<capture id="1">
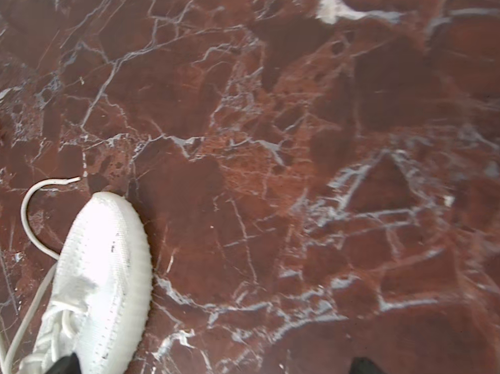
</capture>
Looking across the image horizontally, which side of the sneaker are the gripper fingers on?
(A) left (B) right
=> (B) right
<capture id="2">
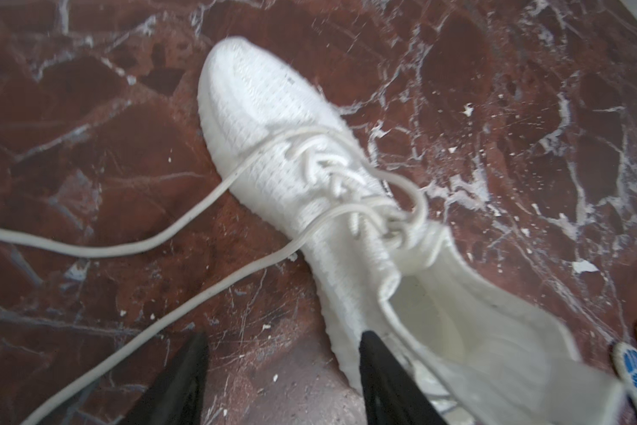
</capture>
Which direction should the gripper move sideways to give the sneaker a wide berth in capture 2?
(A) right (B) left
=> (B) left
